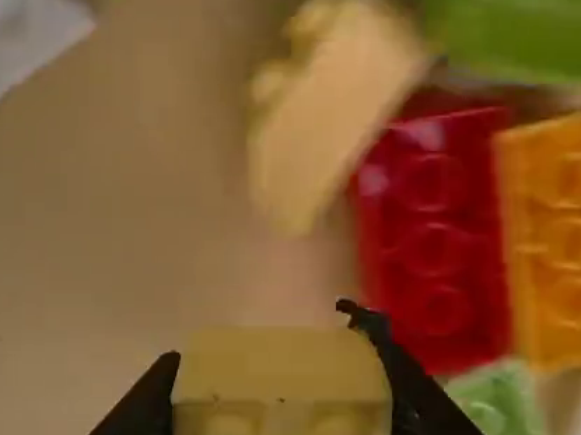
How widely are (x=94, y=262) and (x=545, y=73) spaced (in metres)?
0.113

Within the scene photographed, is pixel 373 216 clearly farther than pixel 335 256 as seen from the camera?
No

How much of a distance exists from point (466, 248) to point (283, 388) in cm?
6.3

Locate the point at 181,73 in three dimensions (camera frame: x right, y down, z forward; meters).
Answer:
(-0.026, -0.035, 0.128)

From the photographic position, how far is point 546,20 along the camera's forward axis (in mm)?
100

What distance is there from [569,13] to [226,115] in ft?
0.252

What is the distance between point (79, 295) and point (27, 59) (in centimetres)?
6.2

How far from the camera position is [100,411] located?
0.519 feet

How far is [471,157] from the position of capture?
118mm

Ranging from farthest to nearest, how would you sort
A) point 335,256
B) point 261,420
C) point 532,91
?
point 335,256 > point 532,91 > point 261,420

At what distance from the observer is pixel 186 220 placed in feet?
0.462

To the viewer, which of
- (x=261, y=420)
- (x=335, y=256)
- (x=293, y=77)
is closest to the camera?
(x=261, y=420)

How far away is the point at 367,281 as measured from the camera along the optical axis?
0.129 m

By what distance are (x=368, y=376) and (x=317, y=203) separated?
37mm

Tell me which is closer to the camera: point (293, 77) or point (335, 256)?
point (293, 77)

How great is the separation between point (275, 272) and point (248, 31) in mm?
63

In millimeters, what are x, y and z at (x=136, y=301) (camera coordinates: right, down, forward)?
(-41, 22, 147)

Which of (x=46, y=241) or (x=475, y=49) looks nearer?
(x=475, y=49)

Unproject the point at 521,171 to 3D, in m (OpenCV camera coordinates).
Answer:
(0.051, -0.010, 0.121)

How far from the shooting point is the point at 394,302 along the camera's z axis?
0.129 meters

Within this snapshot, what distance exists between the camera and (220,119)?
13.3 centimetres

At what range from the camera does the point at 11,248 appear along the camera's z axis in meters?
0.139

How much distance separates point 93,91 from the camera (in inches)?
5.02
